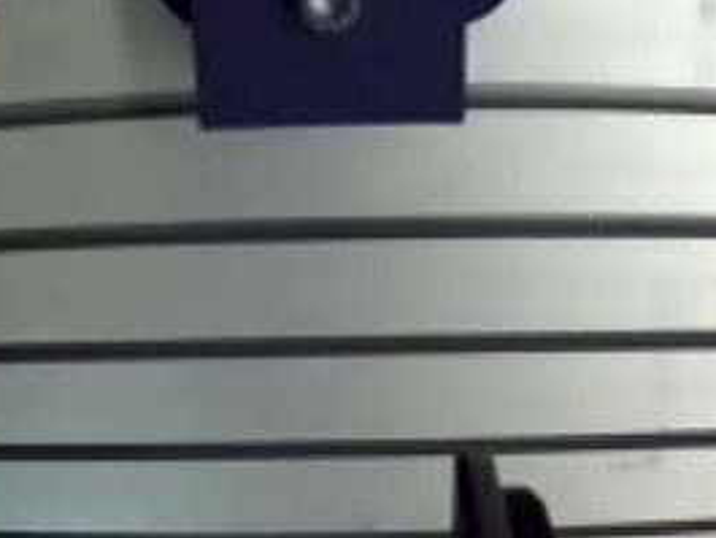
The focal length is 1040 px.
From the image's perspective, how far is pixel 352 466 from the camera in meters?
0.430

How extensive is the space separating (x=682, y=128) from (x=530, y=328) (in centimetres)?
9.8

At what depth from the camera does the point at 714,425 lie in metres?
0.422

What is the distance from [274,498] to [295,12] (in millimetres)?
235

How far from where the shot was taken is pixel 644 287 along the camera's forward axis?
0.392m

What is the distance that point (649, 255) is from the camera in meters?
0.385

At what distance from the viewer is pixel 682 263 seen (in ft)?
1.270

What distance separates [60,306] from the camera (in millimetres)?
396

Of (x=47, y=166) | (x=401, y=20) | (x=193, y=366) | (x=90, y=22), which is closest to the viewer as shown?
(x=401, y=20)

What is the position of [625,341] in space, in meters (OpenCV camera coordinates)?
(0.107, 0.029, 0.407)

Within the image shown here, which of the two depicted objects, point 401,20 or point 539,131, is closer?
point 401,20

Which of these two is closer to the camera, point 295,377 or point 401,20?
point 401,20

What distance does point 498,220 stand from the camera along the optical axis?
0.384 meters

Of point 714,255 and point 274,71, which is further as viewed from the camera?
point 714,255

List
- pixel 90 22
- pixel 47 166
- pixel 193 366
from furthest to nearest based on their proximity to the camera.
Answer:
1. pixel 193 366
2. pixel 47 166
3. pixel 90 22

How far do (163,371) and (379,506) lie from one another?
111mm

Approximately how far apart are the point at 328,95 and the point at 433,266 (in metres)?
0.119

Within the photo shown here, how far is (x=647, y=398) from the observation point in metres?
0.415

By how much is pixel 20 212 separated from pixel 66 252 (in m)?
0.024

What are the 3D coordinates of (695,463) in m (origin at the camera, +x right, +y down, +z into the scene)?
(0.148, 0.084, 0.431)

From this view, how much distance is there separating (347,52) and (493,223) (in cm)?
12.5

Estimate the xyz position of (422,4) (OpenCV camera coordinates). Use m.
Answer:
(0.017, -0.072, 0.273)

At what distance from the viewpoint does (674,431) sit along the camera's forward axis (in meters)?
0.424
